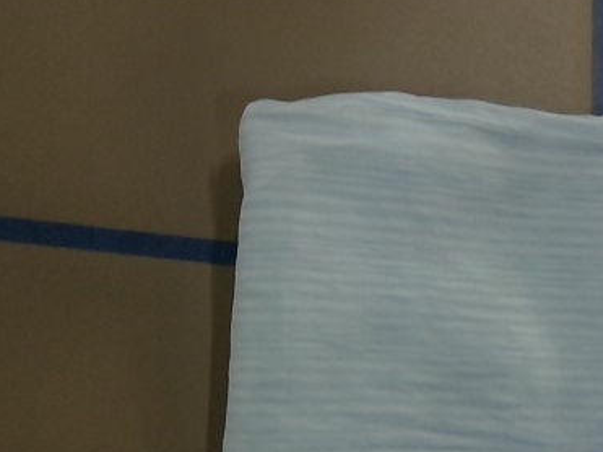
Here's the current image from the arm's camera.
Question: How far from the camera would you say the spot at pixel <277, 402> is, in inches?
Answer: Looks like 11.8 in.

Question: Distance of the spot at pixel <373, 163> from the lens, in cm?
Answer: 32.3 cm from the camera.

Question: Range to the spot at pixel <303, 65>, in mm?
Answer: That's 343 mm.

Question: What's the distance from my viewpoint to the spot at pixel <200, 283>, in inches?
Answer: Roughly 12.5 in.

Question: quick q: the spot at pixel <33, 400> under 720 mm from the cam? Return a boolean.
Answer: True

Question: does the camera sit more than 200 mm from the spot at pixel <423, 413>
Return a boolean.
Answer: True

